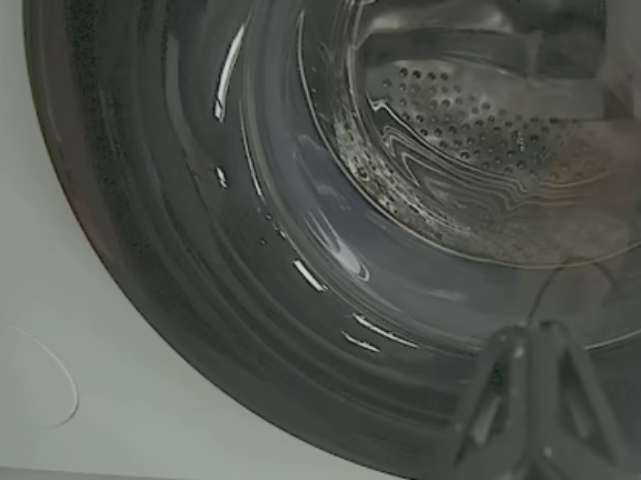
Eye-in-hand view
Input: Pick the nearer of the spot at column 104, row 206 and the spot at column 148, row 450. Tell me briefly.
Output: The spot at column 104, row 206 sits closer.
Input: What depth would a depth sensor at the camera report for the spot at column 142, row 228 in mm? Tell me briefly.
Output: The depth is 488 mm.
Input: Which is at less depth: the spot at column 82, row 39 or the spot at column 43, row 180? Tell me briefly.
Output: The spot at column 82, row 39 is nearer.
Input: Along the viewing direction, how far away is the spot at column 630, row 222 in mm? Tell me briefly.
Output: Close to 468 mm.
